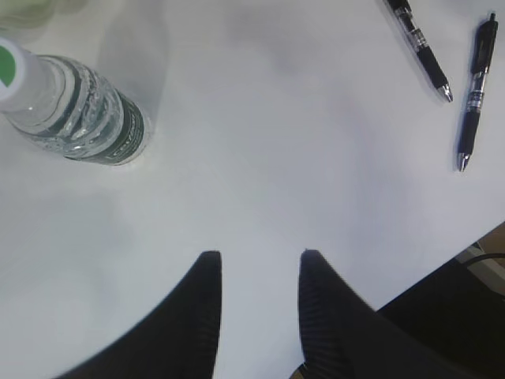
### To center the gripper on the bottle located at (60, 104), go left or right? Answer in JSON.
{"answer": "left"}

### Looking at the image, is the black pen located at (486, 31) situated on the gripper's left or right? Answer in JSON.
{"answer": "right"}

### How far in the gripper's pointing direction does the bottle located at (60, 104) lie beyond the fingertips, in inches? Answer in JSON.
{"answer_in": 4.6}

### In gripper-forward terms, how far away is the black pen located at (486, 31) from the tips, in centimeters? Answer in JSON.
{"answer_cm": 28.0}

